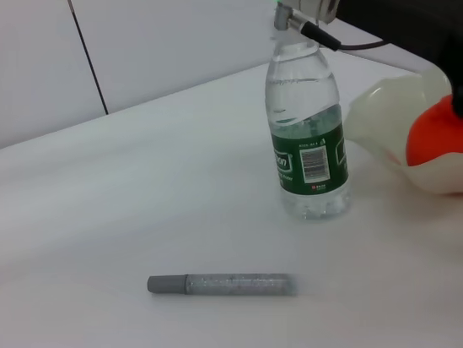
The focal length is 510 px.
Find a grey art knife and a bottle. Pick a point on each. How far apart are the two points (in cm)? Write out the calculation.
Grey art knife: pixel (219, 284), depth ≈ 37.9 cm
Bottle: pixel (308, 145), depth ≈ 40.7 cm
Offset in the image plane ≈ 12.5 cm
Depth offset = 40.7 - 37.9 = 2.8 cm
Straight-line distance = sqrt(offset in the image plane^2 + depth offset^2) = sqrt(12.5^2 + 2.8^2) = 12.8 cm
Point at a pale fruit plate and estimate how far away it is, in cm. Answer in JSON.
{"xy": [383, 125], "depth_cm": 51.8}
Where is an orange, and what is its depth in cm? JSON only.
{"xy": [433, 141], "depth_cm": 42.9}
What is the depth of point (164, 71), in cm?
86.4
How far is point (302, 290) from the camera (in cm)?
37.0
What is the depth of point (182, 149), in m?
0.65
